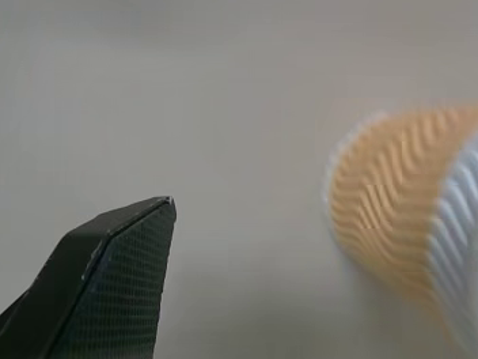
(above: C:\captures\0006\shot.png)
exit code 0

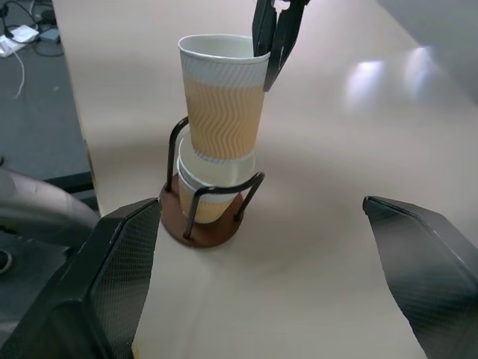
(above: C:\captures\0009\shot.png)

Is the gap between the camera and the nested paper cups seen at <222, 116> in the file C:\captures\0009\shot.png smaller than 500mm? Yes.
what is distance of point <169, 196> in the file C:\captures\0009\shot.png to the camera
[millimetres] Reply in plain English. From the lens, point <169, 196> in the file C:\captures\0009\shot.png is about 351mm away.
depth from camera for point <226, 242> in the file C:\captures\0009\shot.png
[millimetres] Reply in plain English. Point <226, 242> in the file C:\captures\0009\shot.png has a depth from the camera of 343mm.
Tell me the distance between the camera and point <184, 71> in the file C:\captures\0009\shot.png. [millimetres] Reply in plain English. The camera sees point <184, 71> in the file C:\captures\0009\shot.png at a depth of 199mm.
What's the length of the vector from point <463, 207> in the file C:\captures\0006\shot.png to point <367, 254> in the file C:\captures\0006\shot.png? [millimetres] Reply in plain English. The estimated distance from point <367, 254> in the file C:\captures\0006\shot.png to point <463, 207> in the file C:\captures\0006\shot.png is 60mm.
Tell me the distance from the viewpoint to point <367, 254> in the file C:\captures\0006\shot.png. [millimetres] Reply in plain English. From the look of it, point <367, 254> in the file C:\captures\0006\shot.png is 170mm from the camera.
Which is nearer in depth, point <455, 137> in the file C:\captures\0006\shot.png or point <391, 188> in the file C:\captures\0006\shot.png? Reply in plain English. Between point <455, 137> in the file C:\captures\0006\shot.png and point <391, 188> in the file C:\captures\0006\shot.png, the one closer to the camera is point <455, 137> in the file C:\captures\0006\shot.png.
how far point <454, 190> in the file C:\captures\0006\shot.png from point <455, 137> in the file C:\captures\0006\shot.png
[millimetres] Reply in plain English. Between point <454, 190> in the file C:\captures\0006\shot.png and point <455, 137> in the file C:\captures\0006\shot.png, the distance is 17mm.
